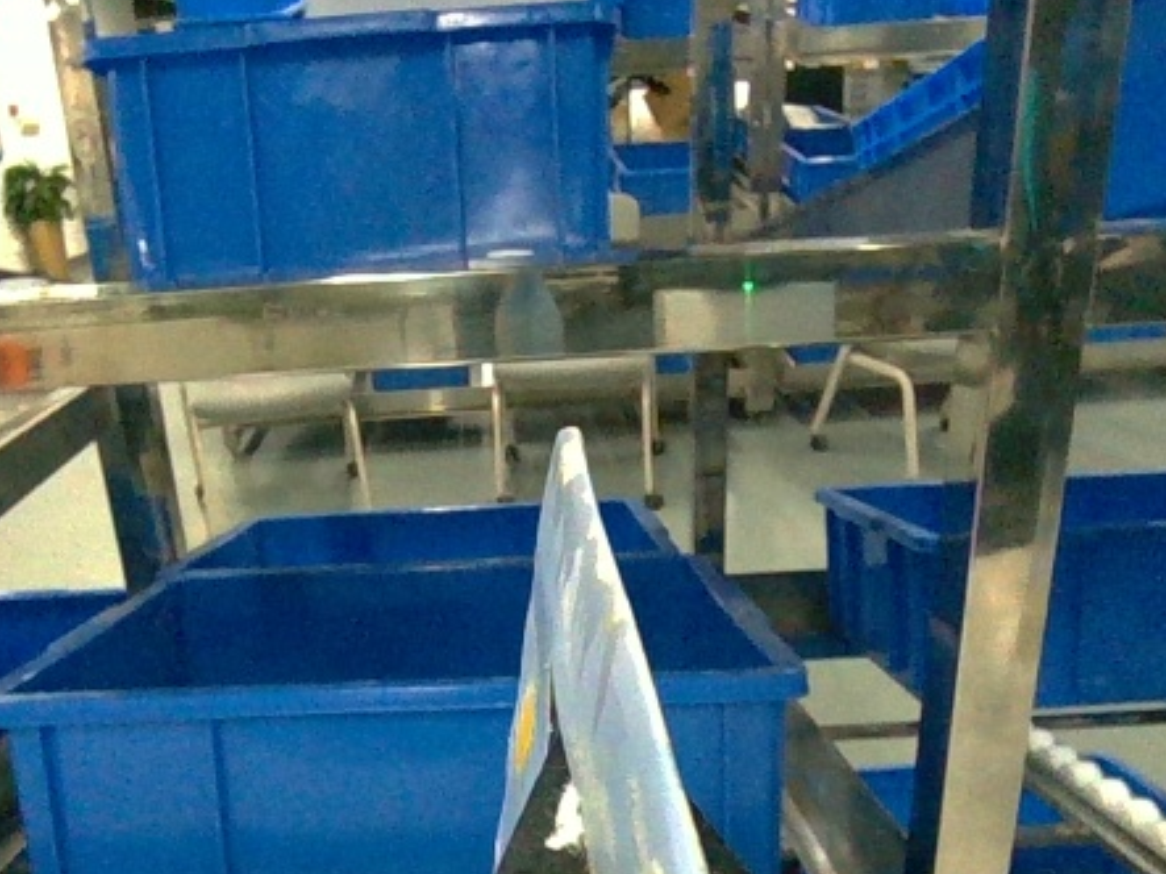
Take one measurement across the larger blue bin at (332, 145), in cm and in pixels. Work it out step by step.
True span ≈ 32.5 cm
Edge pixels: (120, 160), (606, 128)
Span in the image = sqrt((606 - 120)^2 + (160 - 128)^2) = 487 px
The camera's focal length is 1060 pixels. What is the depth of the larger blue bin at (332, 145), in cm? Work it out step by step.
Depth = focal length * true span / span in the image = 1060 * 32.5 / 487 = 70.7 cm
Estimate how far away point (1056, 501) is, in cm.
45.2
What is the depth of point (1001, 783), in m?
0.509
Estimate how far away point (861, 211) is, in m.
0.683
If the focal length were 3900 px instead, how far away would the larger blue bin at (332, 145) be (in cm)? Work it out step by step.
Depth = focal length * true span / span in the image = 3900 * 32.5 / 487 = 260.3 cm
